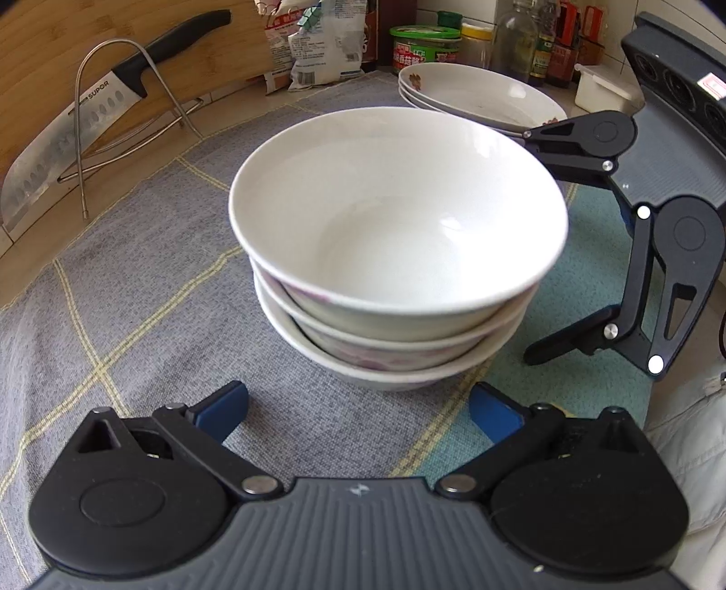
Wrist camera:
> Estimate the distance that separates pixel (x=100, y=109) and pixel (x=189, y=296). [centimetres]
21.0 centimetres
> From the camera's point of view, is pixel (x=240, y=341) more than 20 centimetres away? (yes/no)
No
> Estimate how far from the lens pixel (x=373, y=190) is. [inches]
5.9 inches
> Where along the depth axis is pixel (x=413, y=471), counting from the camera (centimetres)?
13.1 centimetres
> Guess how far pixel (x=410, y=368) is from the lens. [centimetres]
9.9 centimetres
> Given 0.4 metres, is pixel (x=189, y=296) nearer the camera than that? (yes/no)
Yes
